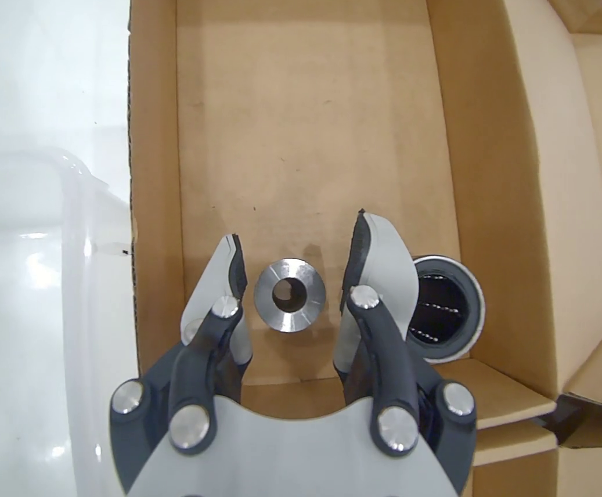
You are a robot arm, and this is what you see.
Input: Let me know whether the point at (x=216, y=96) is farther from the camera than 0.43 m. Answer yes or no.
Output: No.
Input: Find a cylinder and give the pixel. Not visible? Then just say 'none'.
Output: (x=450, y=314)
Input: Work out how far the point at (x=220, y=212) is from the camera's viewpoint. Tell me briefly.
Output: It's about 0.194 m away.
